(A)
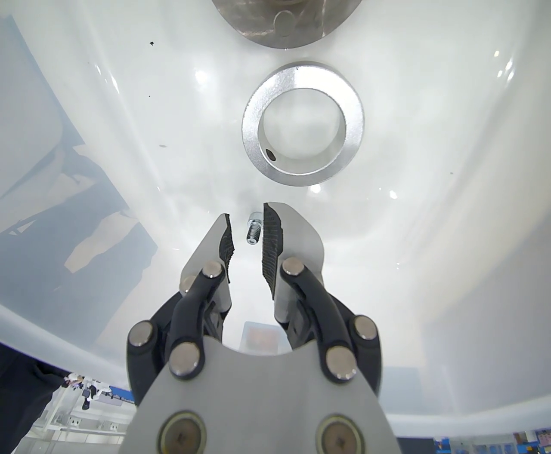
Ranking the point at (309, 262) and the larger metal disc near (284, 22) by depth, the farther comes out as the point at (309, 262).
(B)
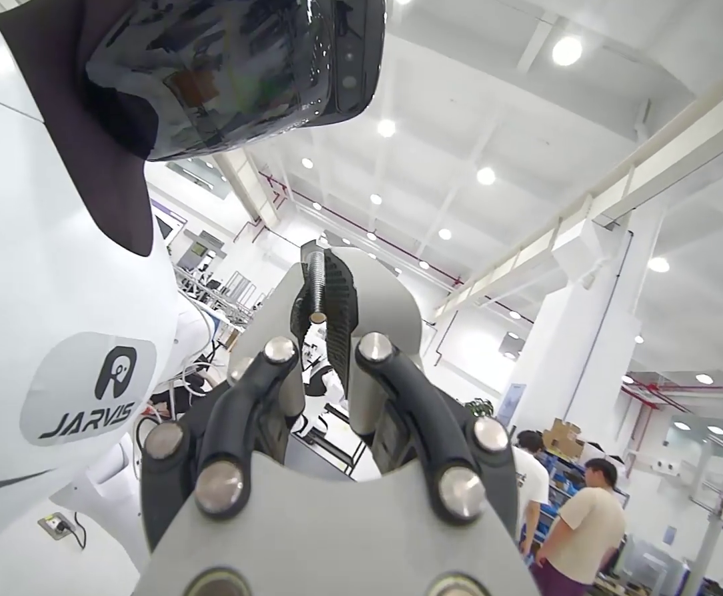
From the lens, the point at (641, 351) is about 658.1 centimeters away.
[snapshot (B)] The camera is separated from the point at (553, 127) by 378.1 centimeters.
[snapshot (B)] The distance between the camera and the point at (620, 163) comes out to 381.0 centimeters.
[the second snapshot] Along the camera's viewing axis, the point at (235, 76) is 21.3 centimeters out.
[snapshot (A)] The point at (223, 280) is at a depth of 8.5 centimeters.
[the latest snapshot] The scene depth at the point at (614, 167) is 387.5 centimeters.
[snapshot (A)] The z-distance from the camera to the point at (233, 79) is 8.7 centimeters.
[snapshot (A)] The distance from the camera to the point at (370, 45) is 7.3 centimeters.
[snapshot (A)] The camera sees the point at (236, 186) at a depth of 12.5 centimeters.
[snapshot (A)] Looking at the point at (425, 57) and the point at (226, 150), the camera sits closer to the point at (425, 57).
